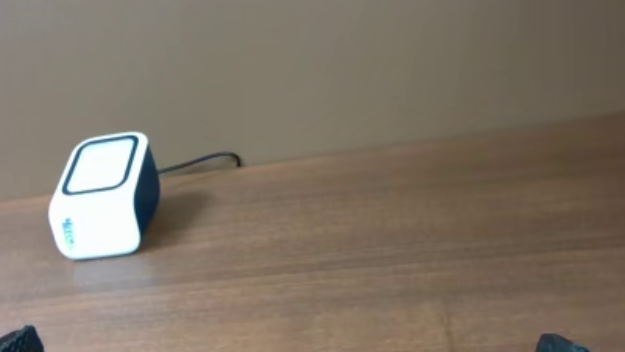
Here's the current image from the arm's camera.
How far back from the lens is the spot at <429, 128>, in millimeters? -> Somewhere near 625 millimeters.
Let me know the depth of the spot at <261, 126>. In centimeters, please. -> About 62.7 centimeters.
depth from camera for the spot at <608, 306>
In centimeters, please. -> 34.4 centimeters.
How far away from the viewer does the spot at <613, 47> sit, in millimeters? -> Looks like 579 millimeters.
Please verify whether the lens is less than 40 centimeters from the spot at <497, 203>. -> No.
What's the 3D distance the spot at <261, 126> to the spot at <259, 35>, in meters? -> approx 0.113 meters
